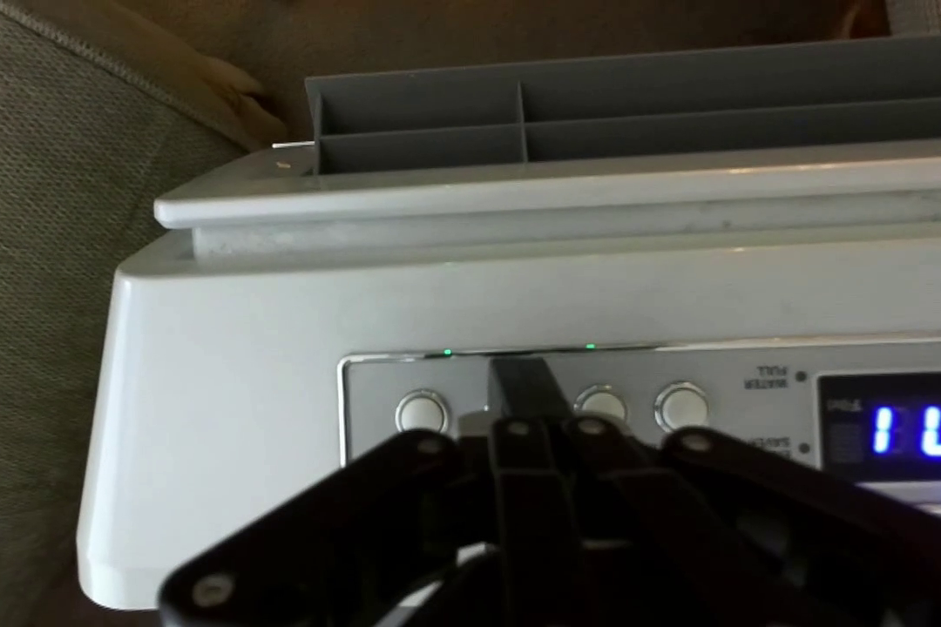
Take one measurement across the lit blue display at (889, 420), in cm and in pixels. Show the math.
Physical size ≈ 3.0 cm
Edges: (889, 374), (891, 482)
Size in the image = √((891 − 889)² + (482 − 374)²) = 108 px
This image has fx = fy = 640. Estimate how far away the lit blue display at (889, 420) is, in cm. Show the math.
Depth = focal length × physical size ÷ size in the image = 640 × 3.0 ÷ 108 = 17.8 cm
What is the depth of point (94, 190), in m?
0.326
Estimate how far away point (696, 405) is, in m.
0.178
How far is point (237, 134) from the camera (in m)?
0.380
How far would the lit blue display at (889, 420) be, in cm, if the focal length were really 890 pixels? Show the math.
Depth = focal length × physical size ÷ size in the image = 890 × 3.0 ÷ 108 = 24.7 cm
